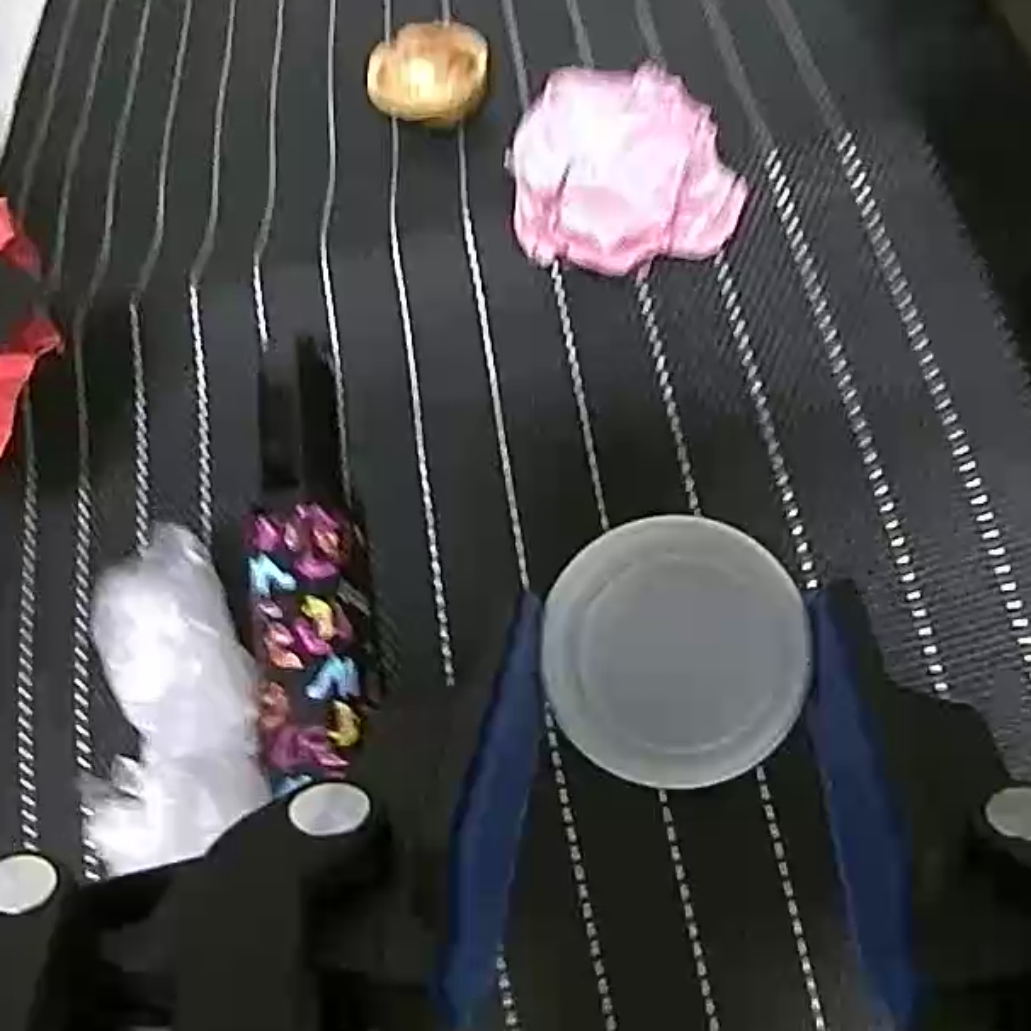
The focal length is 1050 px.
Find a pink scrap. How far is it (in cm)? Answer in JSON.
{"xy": [625, 181], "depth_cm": 23.4}
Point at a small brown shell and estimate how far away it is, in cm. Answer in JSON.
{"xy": [426, 74], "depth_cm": 28.7}
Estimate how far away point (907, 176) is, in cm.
26.2
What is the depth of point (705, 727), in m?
0.120
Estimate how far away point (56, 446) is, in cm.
26.0
